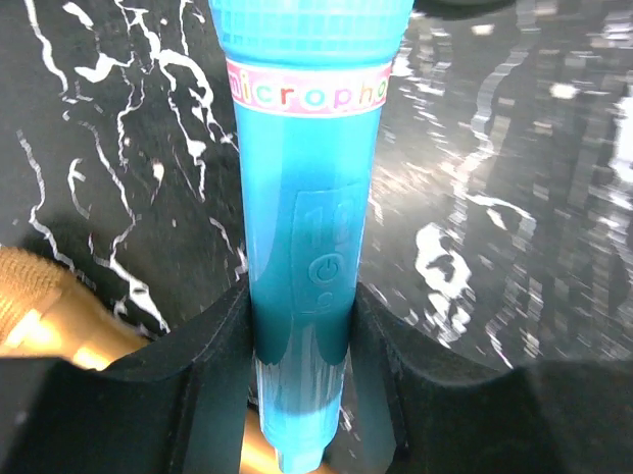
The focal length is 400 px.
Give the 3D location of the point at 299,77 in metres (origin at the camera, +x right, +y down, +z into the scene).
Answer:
(-0.003, -0.030, 0.077)

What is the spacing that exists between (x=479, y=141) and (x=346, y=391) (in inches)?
6.65

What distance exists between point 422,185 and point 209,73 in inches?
4.30

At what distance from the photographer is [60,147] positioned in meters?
0.18

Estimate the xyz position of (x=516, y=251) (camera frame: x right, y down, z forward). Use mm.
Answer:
(105, 8, 212)

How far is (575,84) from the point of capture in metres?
0.18

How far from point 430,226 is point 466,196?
23 mm

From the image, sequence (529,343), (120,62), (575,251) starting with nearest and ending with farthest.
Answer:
(120,62), (575,251), (529,343)

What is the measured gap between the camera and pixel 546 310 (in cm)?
22.9

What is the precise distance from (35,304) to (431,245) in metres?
0.18

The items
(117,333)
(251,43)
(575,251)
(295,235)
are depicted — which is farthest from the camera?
(575,251)

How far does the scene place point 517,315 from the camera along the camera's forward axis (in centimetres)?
22.9

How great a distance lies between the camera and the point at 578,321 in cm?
23.3

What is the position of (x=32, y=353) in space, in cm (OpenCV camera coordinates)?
(-12.1, 5.0, 16.5)

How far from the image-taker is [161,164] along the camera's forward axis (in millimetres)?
182

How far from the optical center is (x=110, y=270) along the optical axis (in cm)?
20.1

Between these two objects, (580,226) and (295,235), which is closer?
(295,235)

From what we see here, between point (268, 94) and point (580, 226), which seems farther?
point (580, 226)

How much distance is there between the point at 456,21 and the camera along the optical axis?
0.552 feet

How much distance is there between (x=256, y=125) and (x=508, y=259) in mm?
176

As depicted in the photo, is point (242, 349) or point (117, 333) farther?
point (117, 333)

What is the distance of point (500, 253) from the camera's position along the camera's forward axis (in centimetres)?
21.2

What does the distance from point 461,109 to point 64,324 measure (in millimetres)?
201
